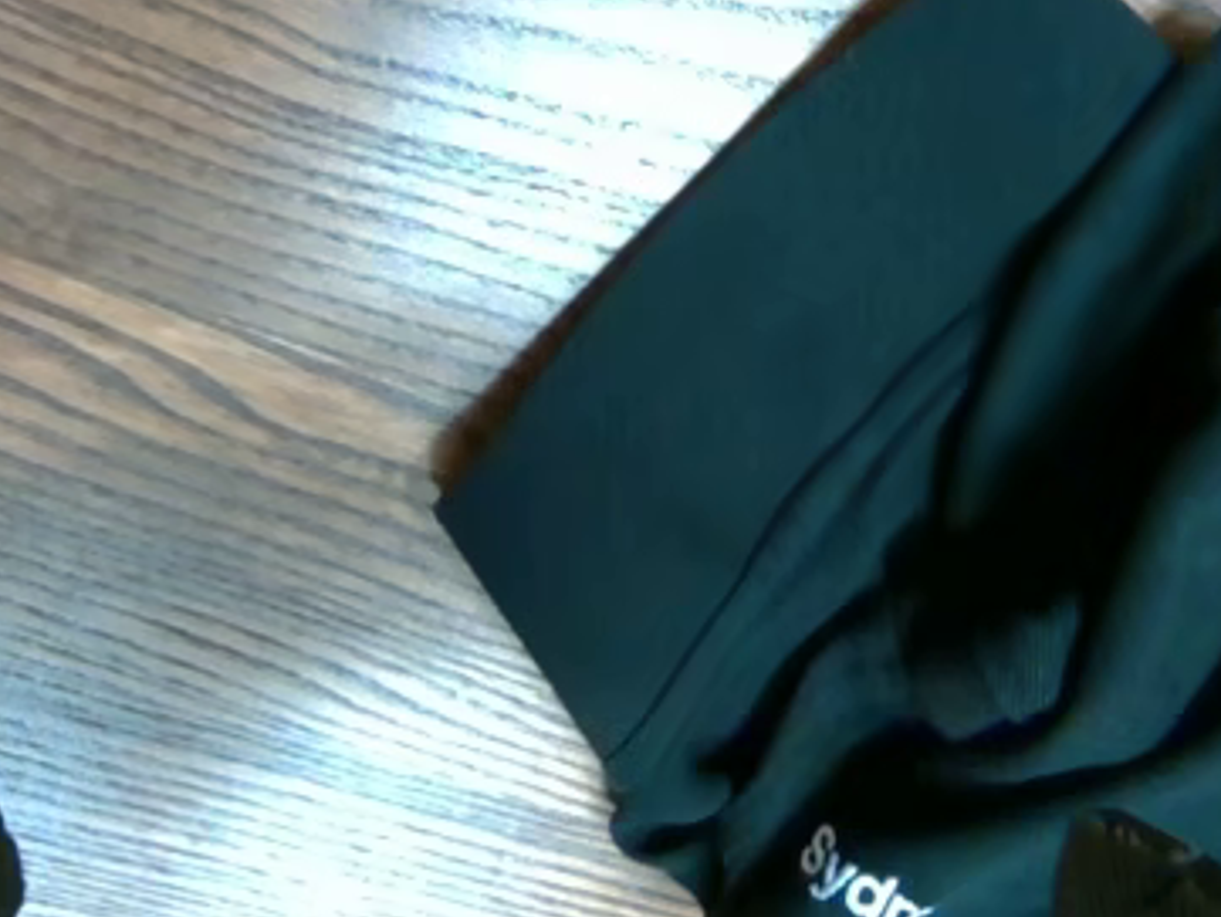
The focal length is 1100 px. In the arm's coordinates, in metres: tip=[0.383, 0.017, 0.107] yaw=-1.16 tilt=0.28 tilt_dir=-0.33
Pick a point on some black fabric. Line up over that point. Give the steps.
Black fabric: pixel (1033, 495)
Going straight down, the gripper lands at: (416, 489)
Gap right in the picture: about 0.111 m
Gap up in the picture: about 0.001 m
Picture right, in the arm's axes = (cos(yaw), sin(yaw)) = (cos(-1.16), sin(-1.16)) = (0.399, -0.917)
Picture up, in the arm's axes = (-sin(yaw), cos(yaw)) = (0.917, 0.399)
Move = gap right * picture right + gap up * picture up = 0.111 * (0.399, -0.917) + 0.001 * (0.917, 0.399) = (0.045, -0.101) m
Goal = tip + move = (0.383, 0.017) + (0.045, -0.101) = (0.428, -0.084) m
Distance to move = sqrt(0.045^2 + (-0.101)^2) = 0.111 m
Lined up before the move (within 0.02 m)? 0.111 >= 0.02, so no
